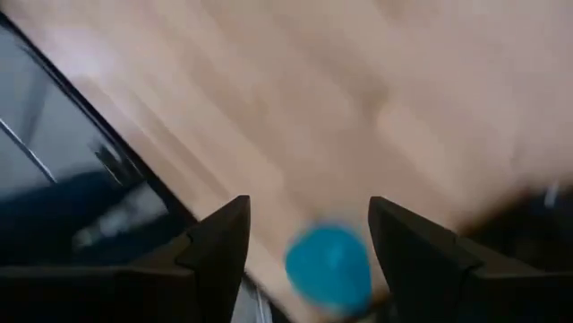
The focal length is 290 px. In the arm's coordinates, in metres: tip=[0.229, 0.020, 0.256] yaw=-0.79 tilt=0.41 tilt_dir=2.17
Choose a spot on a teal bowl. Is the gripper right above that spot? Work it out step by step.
Teal bowl: at (329, 267)
Spot straight below the gripper: (383, 117)
Offset right in the picture: about -0.046 m
Offset up in the picture: about -0.195 m
Picture right, in the arm's axes = (cos(yaw), sin(yaw)) = (cos(-0.79), sin(-0.79)) = (0.704, -0.710)
Picture up, in the arm's axes = (-sin(yaw), cos(yaw)) = (0.710, 0.704)
Move = offset right * picture right + offset up * picture up = -0.046 * (0.704, -0.710) + (-0.195) * (0.710, 0.704) = (-0.171, -0.105) m
Goal = tip + move = (0.229, 0.020) + (-0.171, -0.105) = (0.058, -0.085) m
Distance to move = sqrt((-0.171)^2 + (-0.105)^2) = 0.201 m
Lined up (within 0.02 m)? 0.201 >= 0.02, so no
